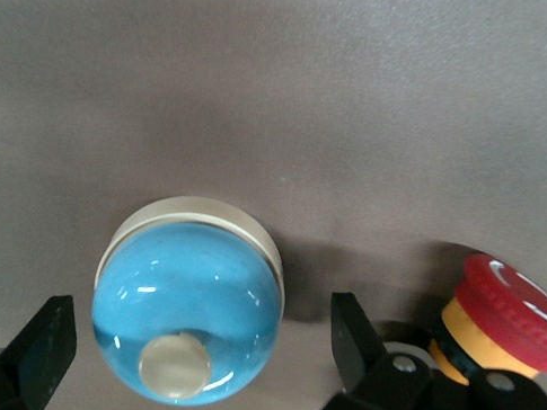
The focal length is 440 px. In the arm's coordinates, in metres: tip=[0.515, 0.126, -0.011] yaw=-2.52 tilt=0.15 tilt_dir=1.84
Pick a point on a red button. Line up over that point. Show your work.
Red button: pixel (515, 317)
Spot straight below the gripper: (202, 302)
Error right in the image ≈ 0.093 m
Error up in the image ≈ 0.020 m (measured parallel to the ground, though from here the point appears below the landing spot)
Image right, in the arm's axes = (cos(yaw), sin(yaw)) = (cos(-2.52), sin(-2.52)) = (-0.813, -0.582)
Image up, in the arm's axes = (-sin(yaw), cos(yaw)) = (0.582, -0.813)
Move = error right · image right + error up · image up = 0.093 · (-0.813, -0.582) + 0.020 · (0.582, -0.813) = (-0.064, -0.070) m
Goal = tip + move = (0.515, 0.126) + (-0.064, -0.070) = (0.451, 0.056) m
Distance to move = √((-0.064)² + (-0.070)²) = 0.095 m
Lined up to begin with (within 0.02 m)? 0.095 ≥ 0.02, so no
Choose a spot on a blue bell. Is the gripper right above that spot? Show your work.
Blue bell: pixel (187, 305)
Spot straight below the gripper: (202, 302)
Error right in the image ≈ 0.001 m
Error up in the image ≈ 0.027 m
Image right, in the arm's axes = (cos(yaw), sin(yaw)) = (cos(-2.52), sin(-2.52)) = (-0.813, -0.582)
Image up, in the arm's axes = (-sin(yaw), cos(yaw)) = (0.582, -0.813)
Move = error right · image right + error up · image up = 0.001 · (-0.813, -0.582) + 0.027 · (0.582, -0.813) = (0.015, -0.023) m
Goal = tip + move = (0.515, 0.126) + (0.015, -0.023) = (0.530, 0.103) m
Distance to move = √(0.015² + (-0.023)²) = 0.027 m
Lined up (within 0.02 m)? 0.027 ≥ 0.02, so no
